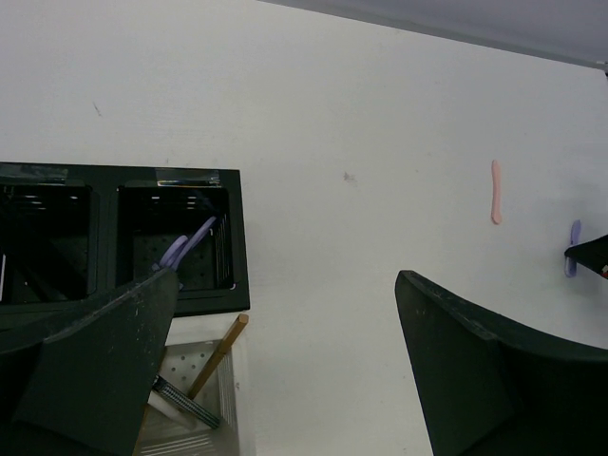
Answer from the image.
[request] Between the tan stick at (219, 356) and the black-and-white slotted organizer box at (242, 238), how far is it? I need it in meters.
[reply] Just about 0.083 m.
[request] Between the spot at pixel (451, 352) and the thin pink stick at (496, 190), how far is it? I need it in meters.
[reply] Just about 0.519 m.
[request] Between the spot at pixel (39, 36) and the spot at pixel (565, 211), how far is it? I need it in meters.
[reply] Just about 0.745 m.
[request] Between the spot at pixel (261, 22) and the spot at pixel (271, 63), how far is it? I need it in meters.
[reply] Just about 0.064 m.
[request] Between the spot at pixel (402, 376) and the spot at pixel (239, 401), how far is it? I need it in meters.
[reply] Just about 0.242 m.
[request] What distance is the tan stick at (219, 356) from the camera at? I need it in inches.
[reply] I'd say 9.8 in.
